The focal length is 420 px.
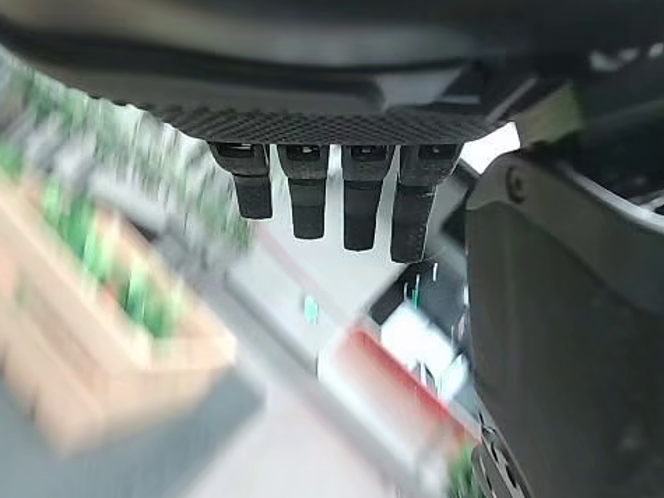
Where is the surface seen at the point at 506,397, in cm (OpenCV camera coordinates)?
(4.1, 3.5, 9.7)

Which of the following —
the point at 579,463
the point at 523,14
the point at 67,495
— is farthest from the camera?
the point at 67,495

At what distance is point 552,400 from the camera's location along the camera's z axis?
8.3 cm

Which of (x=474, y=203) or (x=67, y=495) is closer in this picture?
(x=474, y=203)

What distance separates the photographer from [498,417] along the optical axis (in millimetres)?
104

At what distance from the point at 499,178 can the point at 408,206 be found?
0.251ft

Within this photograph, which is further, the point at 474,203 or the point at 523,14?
the point at 474,203

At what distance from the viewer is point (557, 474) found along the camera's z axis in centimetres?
8.7

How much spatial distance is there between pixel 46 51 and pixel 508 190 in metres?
0.071

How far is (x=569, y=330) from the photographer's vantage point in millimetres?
72

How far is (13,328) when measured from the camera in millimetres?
486

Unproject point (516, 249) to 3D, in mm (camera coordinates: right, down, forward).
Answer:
(34, 0, 77)

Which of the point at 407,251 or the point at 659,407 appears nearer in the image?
the point at 659,407

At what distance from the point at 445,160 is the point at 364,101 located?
0.055 meters

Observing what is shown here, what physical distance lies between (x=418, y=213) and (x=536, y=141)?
81 millimetres

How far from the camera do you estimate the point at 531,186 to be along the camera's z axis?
6.9 cm

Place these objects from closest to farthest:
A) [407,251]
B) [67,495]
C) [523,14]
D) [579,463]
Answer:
[523,14] → [579,463] → [407,251] → [67,495]

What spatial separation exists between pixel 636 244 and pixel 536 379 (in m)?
0.039

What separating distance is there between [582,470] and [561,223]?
0.051 metres

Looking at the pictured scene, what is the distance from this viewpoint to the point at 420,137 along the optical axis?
78 millimetres

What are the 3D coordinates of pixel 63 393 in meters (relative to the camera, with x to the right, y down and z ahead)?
(-0.301, 0.163, 0.464)

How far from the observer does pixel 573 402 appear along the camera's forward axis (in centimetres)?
7.8

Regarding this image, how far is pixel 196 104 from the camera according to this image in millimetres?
65
